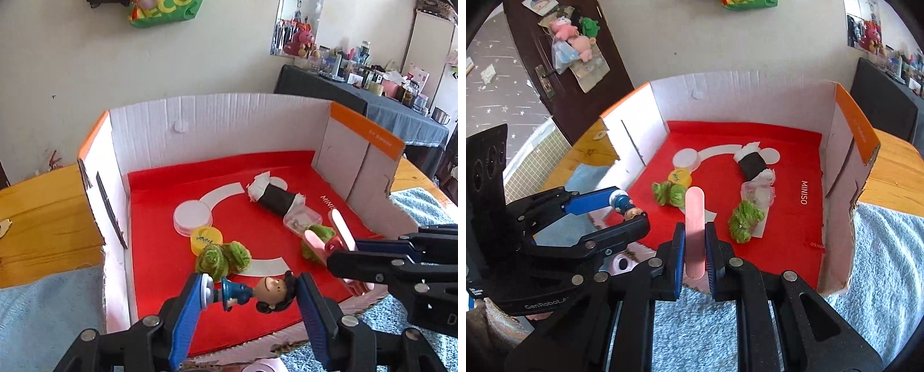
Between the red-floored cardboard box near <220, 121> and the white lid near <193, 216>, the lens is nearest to the white lid.
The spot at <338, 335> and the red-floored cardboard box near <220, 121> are 23.7 cm apart.
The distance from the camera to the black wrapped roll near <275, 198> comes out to 24.0 cm.
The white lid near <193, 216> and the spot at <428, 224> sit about 34.4 cm from each other.
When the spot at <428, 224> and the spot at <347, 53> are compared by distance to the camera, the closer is the spot at <428, 224>.
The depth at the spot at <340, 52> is 112.4 cm.
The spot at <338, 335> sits 5.9 cm from the camera.
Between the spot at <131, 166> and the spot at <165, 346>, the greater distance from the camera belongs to the spot at <131, 166>.
